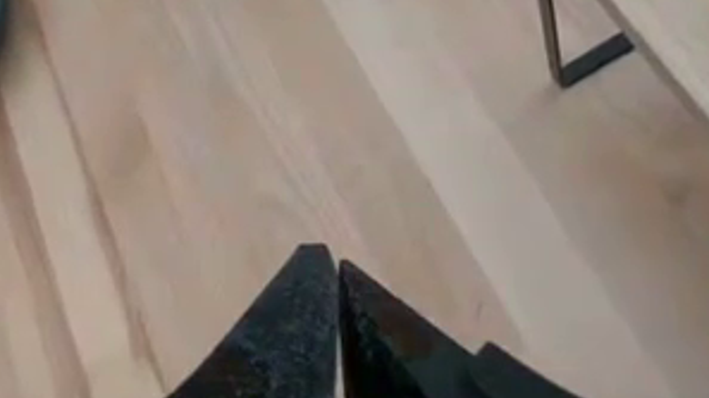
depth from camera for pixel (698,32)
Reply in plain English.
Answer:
The picture puts pixel (698,32) at a depth of 0.269 m.
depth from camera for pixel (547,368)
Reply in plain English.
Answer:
The picture puts pixel (547,368) at a depth of 0.394 m.
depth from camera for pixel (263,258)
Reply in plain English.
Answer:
The picture puts pixel (263,258) at a depth of 0.446 m.
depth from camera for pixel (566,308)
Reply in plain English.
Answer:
The picture puts pixel (566,308) at a depth of 0.399 m.
